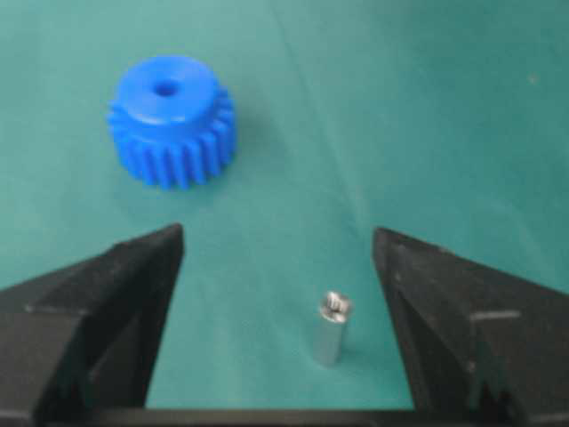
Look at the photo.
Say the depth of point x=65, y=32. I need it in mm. 381
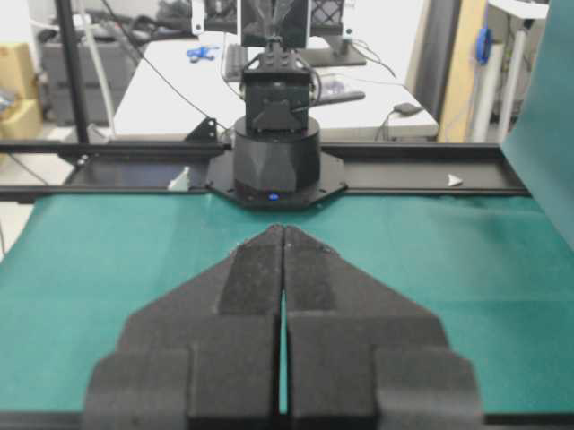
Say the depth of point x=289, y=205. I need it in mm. 767
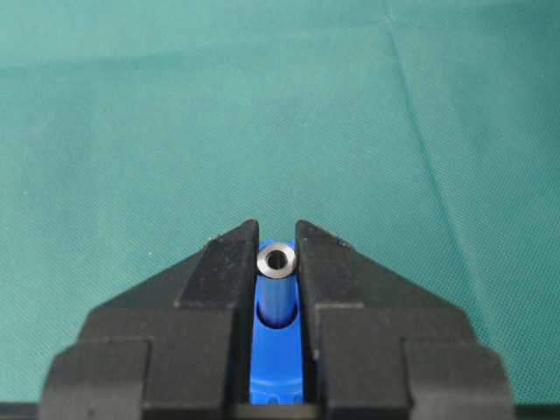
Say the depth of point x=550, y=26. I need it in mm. 302
